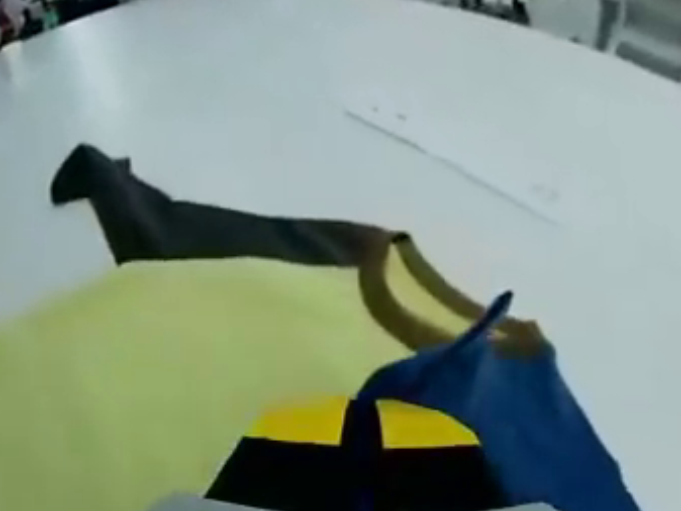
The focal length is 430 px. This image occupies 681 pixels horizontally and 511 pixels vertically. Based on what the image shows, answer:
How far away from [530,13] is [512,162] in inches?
79.63

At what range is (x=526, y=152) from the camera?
418mm

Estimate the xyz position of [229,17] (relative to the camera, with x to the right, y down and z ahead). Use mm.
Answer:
(-291, -604, 952)

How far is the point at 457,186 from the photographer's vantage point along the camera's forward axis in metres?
0.381

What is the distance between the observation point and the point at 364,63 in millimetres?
616

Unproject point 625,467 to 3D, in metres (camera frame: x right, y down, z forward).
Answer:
(0.160, 0.129, 0.185)

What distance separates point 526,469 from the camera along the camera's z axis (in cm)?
18.9

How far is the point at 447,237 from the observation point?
33.4cm

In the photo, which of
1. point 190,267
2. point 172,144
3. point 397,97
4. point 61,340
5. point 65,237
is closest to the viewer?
point 61,340

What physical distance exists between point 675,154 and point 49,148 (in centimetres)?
83.4

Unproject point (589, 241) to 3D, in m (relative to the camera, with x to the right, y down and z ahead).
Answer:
(0.208, -0.006, 0.318)

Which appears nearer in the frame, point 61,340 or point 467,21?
point 61,340

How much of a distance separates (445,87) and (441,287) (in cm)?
35.9

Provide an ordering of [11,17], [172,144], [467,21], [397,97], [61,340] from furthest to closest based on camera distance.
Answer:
[11,17] → [467,21] → [397,97] → [172,144] → [61,340]

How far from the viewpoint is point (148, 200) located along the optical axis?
0.357m

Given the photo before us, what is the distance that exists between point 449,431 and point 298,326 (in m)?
0.182

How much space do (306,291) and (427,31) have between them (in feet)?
2.243

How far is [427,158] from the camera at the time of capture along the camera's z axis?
1.363 ft

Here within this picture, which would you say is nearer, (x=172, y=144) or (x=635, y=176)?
(x=635, y=176)

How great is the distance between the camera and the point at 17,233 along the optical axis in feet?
1.169

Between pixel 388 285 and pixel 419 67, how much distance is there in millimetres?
442

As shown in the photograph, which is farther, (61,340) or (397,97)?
(397,97)

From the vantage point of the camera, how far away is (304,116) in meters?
0.495
